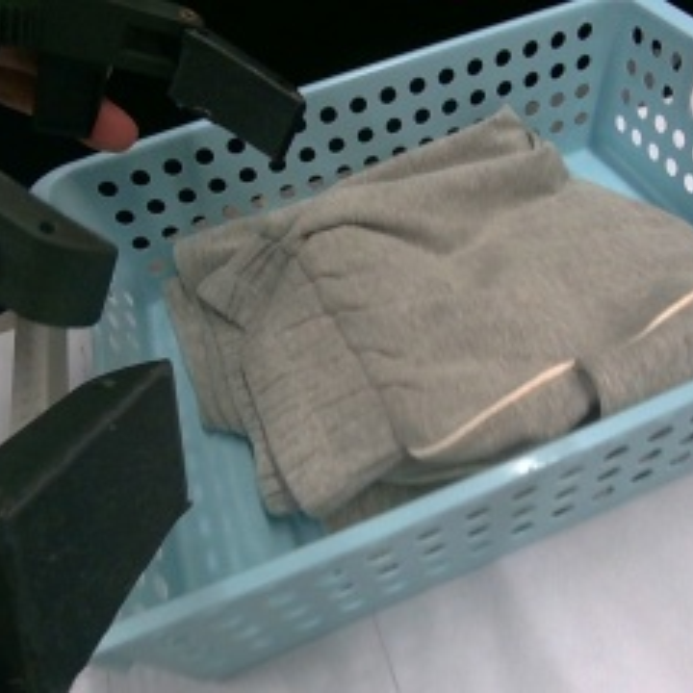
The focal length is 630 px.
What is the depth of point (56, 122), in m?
0.196
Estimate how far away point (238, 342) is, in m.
0.274
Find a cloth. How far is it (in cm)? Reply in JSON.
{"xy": [443, 310], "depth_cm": 22.5}
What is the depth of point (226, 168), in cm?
28.5
